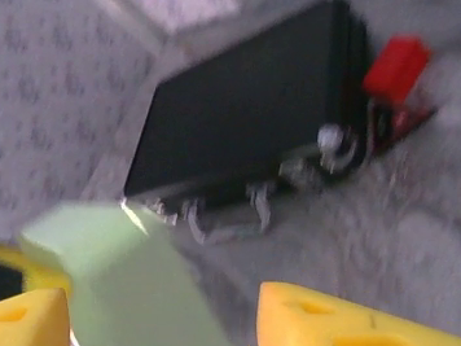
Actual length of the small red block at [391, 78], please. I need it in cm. 6.5 centimeters
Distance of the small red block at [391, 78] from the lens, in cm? 46.5 centimeters
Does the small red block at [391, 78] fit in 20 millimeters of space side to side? No
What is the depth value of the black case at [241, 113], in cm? 53.9 centimeters
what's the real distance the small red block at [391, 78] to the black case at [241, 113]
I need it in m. 0.150 meters
